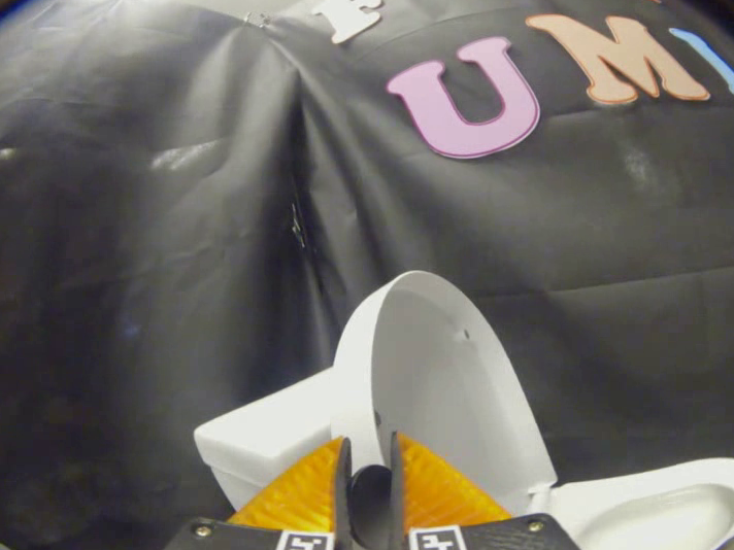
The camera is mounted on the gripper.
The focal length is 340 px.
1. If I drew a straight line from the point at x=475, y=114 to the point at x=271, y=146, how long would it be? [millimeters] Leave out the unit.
458
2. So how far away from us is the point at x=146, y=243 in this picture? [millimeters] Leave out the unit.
471
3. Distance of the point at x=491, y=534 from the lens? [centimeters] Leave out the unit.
5.5
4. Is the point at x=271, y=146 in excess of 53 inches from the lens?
No
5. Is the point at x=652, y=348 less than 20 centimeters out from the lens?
No
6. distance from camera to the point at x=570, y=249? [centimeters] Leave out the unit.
56.7
